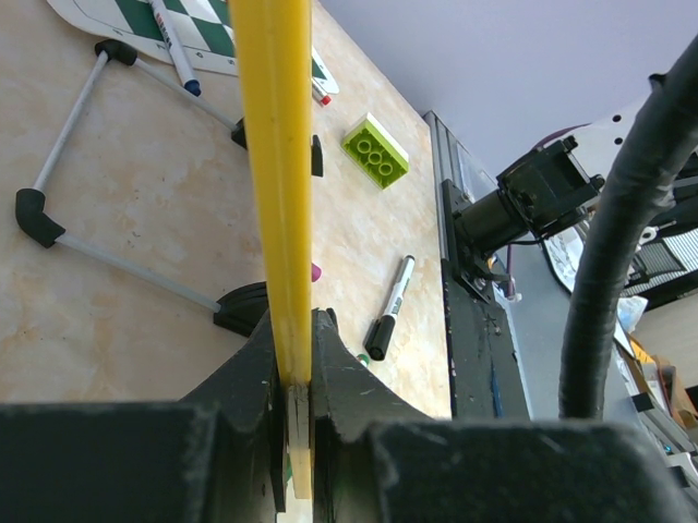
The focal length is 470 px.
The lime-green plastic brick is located 35.1 centimetres from the end effector's fingertips.
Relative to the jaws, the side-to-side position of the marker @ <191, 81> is 7.2 centimetres to the left.
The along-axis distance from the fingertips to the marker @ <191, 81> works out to 21.6 centimetres.
